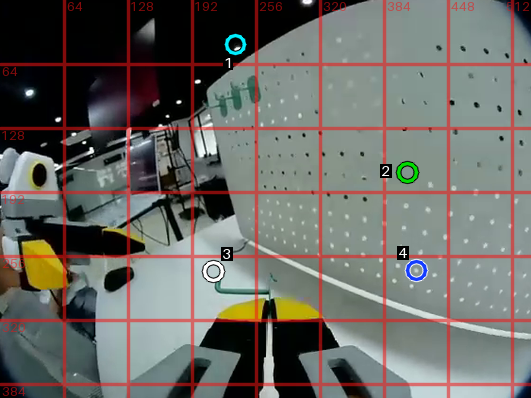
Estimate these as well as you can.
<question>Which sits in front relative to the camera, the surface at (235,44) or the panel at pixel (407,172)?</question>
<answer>The panel at pixel (407,172).</answer>
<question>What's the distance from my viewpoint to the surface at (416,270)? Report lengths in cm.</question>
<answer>17.3 cm.</answer>
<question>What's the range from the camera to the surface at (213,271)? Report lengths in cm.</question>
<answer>39.3 cm.</answer>
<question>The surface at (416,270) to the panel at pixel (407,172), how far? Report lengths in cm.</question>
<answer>11.7 cm.</answer>
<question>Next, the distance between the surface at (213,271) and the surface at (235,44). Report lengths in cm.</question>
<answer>397.6 cm.</answer>
